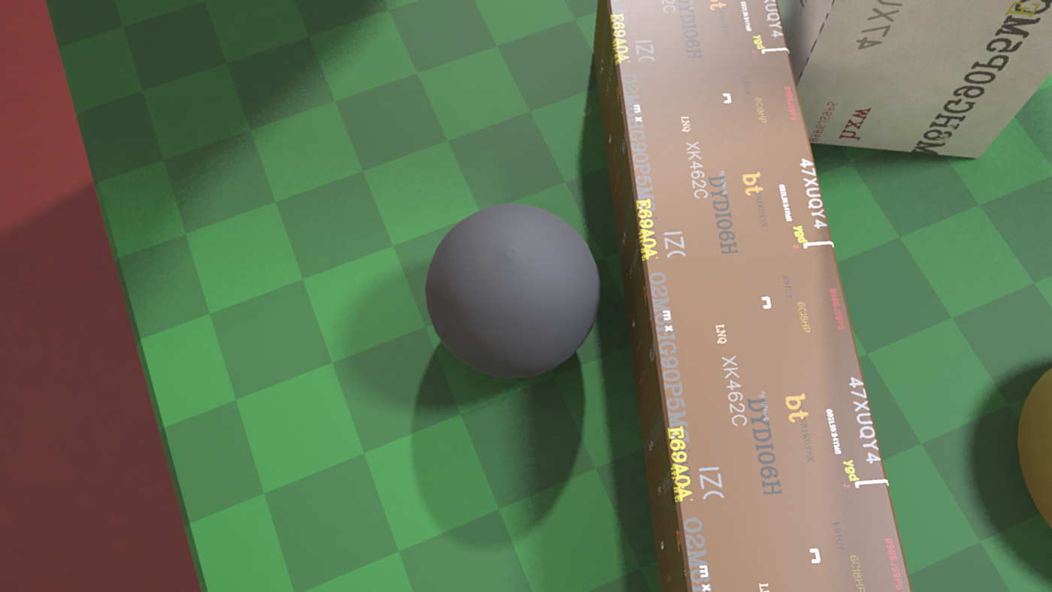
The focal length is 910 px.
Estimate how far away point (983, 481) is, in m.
0.225
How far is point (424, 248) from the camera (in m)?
0.252
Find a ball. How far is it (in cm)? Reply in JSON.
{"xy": [512, 291], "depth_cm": 20.1}
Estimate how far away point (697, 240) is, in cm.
20.9
